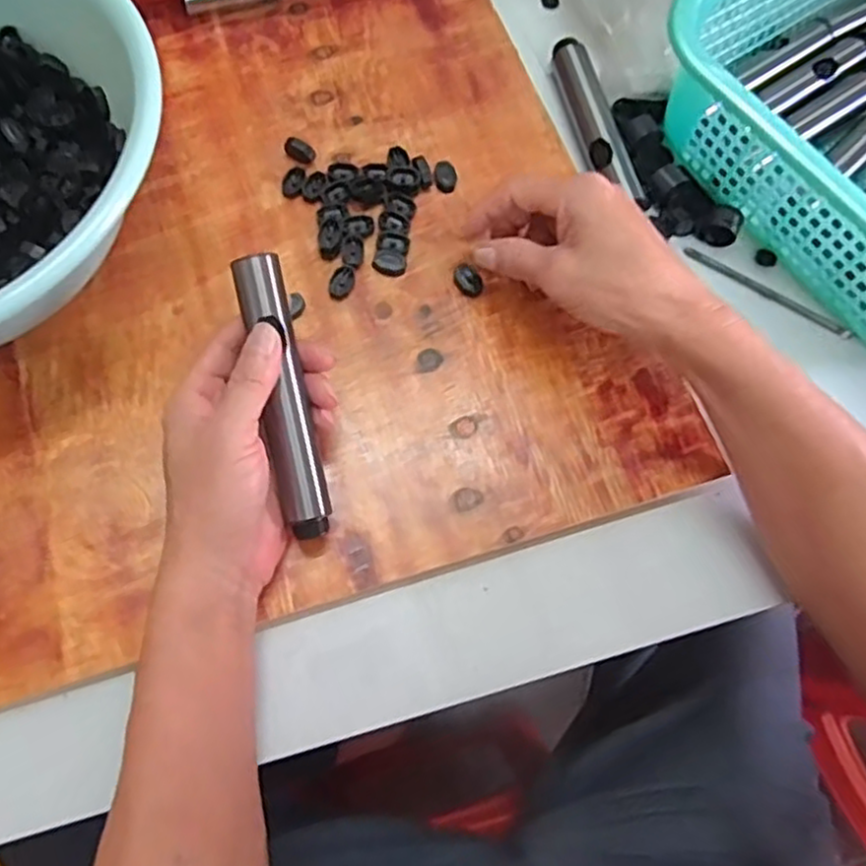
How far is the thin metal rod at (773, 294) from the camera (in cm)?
48.0
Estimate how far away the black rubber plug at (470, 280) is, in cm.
45.4
